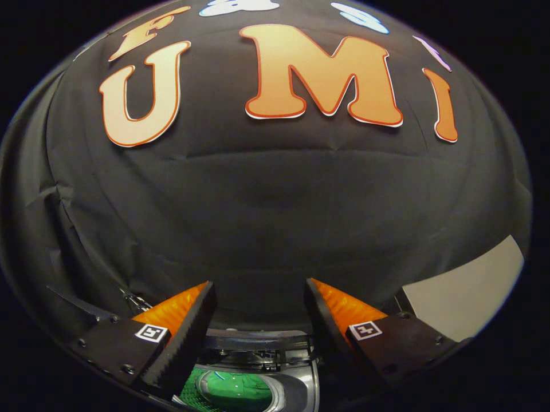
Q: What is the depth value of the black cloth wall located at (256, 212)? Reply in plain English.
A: Estimated at 46.6 centimeters.
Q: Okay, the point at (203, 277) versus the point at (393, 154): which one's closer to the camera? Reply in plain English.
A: The point at (393, 154) is closest.
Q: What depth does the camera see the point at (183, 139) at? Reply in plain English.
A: Looks like 37.4 centimeters.
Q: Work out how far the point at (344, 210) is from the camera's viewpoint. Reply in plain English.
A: That's 46.9 centimeters.
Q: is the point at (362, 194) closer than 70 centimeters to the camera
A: yes
